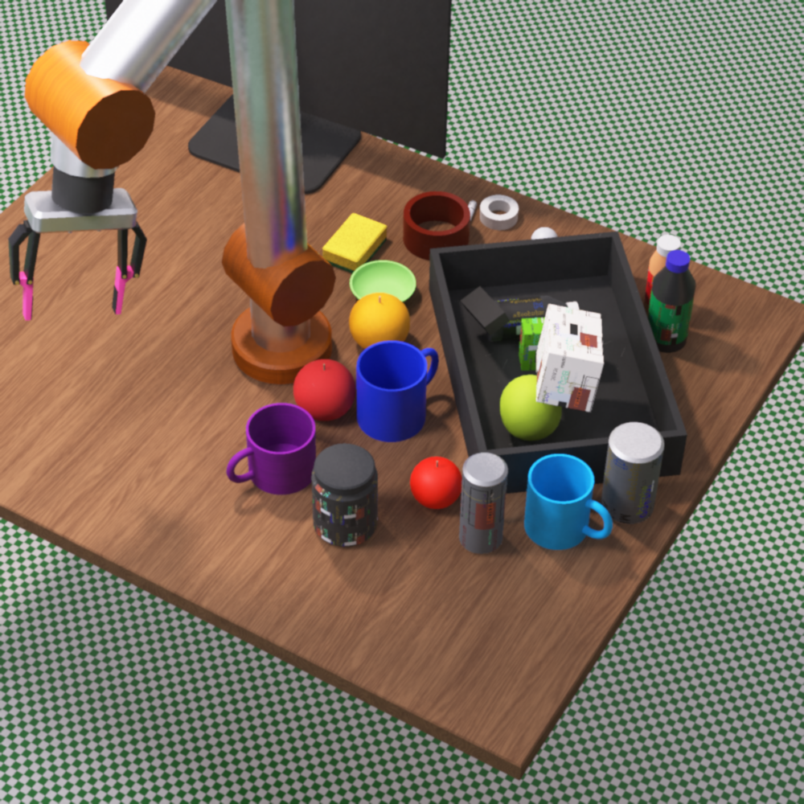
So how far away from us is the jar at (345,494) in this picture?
Maybe 2.34 meters.

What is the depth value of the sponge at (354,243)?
The sponge at (354,243) sits about 2.75 meters away.

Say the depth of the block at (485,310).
Its depth is about 2.59 meters.

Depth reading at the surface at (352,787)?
It's roughly 3.11 meters from the lens.

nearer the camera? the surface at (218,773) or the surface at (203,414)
The surface at (203,414), it seems.

